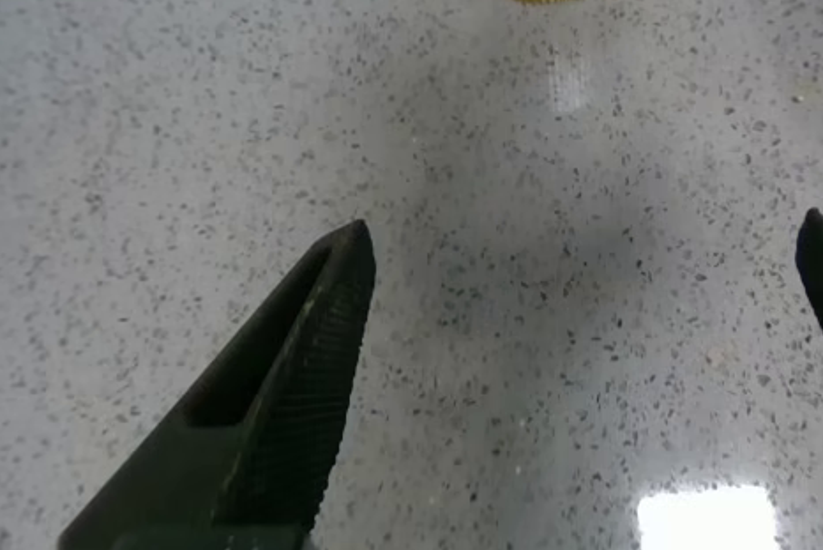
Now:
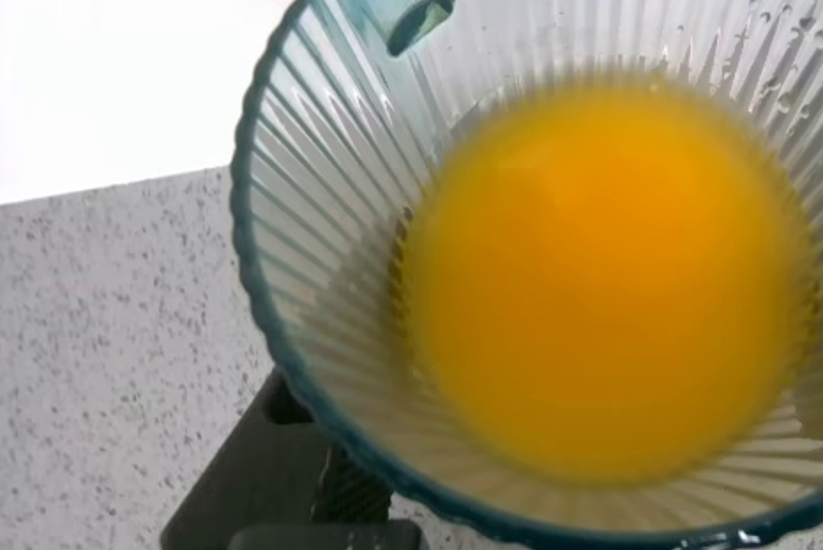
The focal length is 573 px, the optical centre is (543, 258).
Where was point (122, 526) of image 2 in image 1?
[88, 36]
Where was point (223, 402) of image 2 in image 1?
out of view
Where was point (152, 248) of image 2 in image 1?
out of view
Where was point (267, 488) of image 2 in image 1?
on the gripper
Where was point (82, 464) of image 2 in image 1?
out of view
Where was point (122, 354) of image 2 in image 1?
out of view
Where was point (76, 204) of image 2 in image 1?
out of view
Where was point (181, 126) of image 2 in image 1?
out of view
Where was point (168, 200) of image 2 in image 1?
out of view
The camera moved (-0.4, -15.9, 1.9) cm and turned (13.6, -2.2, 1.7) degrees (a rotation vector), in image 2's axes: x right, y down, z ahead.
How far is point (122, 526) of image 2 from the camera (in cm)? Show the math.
Match in image 1: (88, 36)
Lens distortion: small
Corrected for the turn = (88, 36) rotated by (-13.6, 2.2, -1.7) degrees = (143, 198)
Parallax in y = 198 - 526 = -328 px
Pixels from centre = 198 - 258 = -60 px
Depth = (focal length × move down - pixels from centre × move ahead) / parallax = (573 × (-15.9) - (-60) × 1.9) / (-328) = (-9110.7 - (-114)) / (-328) = -8996.7 / (-328) = 27.4 cm
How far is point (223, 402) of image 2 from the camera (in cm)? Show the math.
Match in image 1: out of view, so can't triangulate
Depth by eye ≈ 28.6 cm
